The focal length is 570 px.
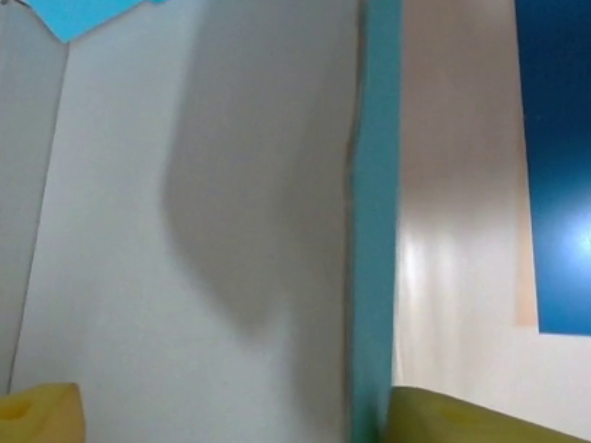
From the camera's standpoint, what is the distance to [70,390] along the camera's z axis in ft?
0.280

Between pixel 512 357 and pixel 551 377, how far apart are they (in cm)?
3.1

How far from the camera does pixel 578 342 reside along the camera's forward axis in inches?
18.05

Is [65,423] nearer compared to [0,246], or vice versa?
[65,423]

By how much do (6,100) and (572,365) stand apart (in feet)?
1.463

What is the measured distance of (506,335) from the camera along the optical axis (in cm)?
48.0

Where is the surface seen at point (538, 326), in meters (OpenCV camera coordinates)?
(0.187, 0.082, 0.467)

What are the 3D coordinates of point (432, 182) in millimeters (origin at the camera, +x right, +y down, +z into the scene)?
(109, -32, 473)

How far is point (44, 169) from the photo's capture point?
195 mm

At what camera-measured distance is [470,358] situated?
0.497 meters

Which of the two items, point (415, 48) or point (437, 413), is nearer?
point (437, 413)

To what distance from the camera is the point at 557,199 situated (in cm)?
43.9

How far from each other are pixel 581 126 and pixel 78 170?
362 mm

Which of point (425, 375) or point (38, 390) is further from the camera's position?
point (425, 375)

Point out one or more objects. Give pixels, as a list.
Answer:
- blue wall [377, 297]
- white panel [187, 297]

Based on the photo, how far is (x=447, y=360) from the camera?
506mm

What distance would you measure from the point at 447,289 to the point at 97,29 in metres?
0.375

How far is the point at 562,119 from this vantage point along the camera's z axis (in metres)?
0.424
